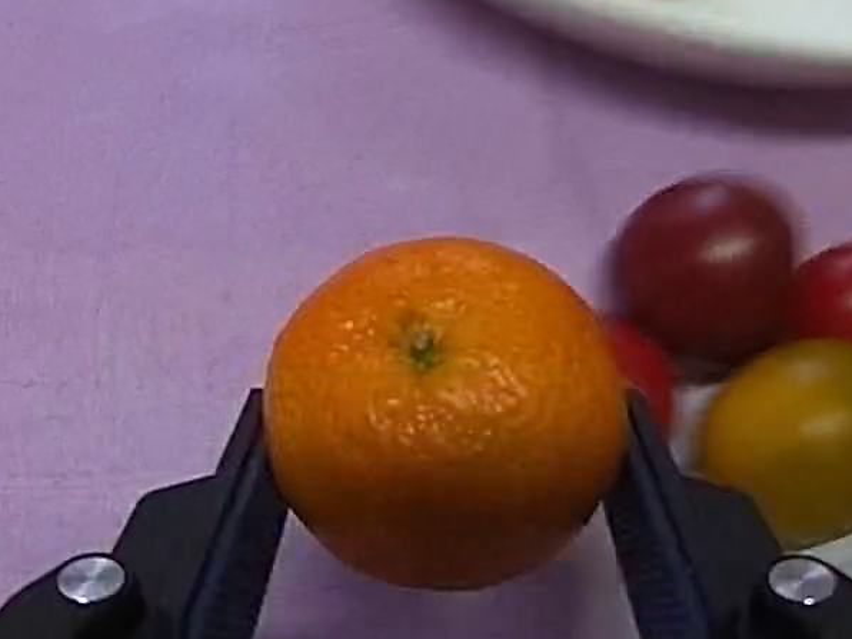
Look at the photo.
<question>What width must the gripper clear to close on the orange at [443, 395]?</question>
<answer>0.043 m.</answer>
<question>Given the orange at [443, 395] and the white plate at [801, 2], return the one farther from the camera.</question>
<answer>The white plate.</answer>
